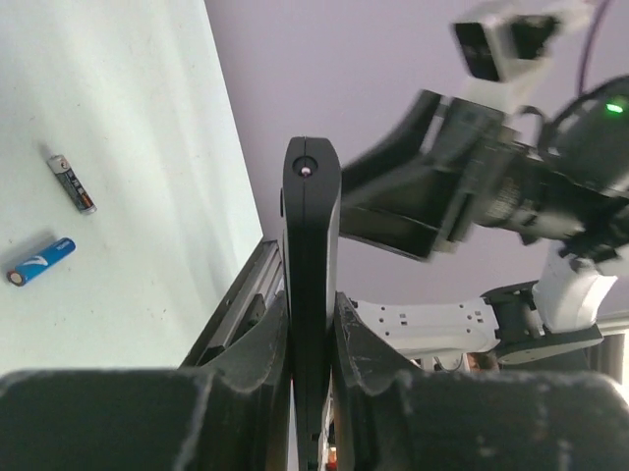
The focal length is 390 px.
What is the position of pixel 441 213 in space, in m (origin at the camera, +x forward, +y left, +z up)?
(0.244, -0.079, 0.016)

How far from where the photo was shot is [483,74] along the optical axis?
24.7cm

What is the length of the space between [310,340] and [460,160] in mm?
171

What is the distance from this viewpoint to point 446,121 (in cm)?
23.4

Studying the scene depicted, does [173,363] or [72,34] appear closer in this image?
[72,34]

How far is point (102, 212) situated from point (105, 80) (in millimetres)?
117

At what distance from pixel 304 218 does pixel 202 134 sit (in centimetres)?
47.4

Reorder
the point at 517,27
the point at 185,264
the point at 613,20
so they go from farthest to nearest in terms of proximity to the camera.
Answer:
the point at 613,20 → the point at 185,264 → the point at 517,27

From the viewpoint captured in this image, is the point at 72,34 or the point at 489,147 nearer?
the point at 489,147

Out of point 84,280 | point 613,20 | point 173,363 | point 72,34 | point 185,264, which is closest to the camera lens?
point 84,280

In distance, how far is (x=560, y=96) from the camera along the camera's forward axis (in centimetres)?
67.4

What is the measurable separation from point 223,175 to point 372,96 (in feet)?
1.054

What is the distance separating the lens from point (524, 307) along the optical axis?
0.501 metres

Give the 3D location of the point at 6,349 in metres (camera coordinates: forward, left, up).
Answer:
(0.197, 0.161, -0.058)

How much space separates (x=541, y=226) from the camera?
0.919ft

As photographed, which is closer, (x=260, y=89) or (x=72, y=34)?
(x=72, y=34)

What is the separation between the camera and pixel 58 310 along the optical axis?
233 millimetres

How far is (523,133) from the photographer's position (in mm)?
708

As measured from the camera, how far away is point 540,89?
0.673 metres

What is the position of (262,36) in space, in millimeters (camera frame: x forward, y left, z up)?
(677, 98, 359)

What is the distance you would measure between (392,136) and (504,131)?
0.074m

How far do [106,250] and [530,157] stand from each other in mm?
316

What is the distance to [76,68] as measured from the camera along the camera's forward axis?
11.19 inches
